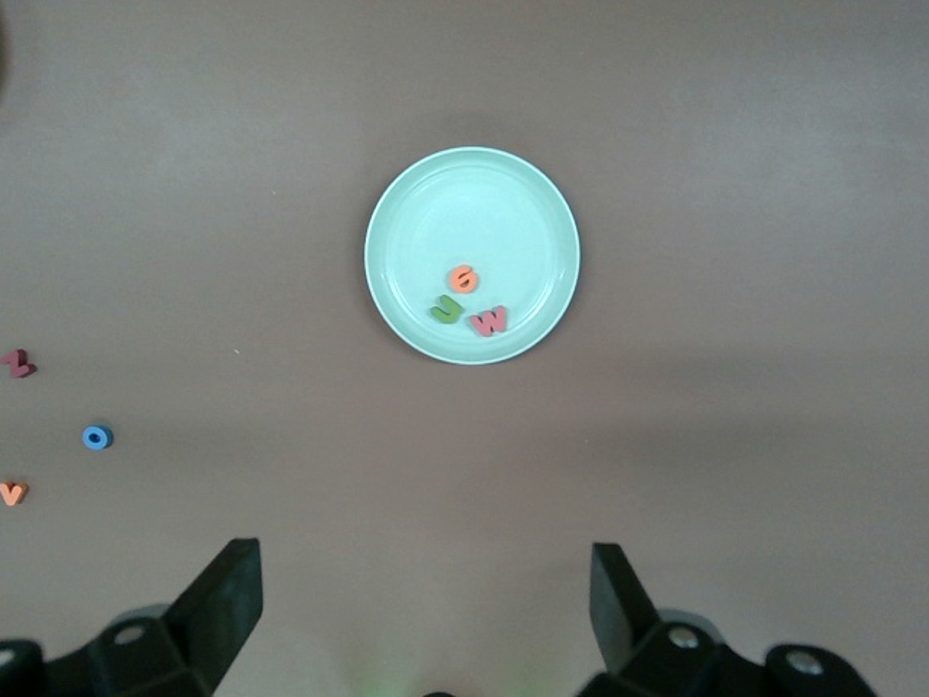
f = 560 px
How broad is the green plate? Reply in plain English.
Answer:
Edge to edge, the green plate spans 7.8 inches.
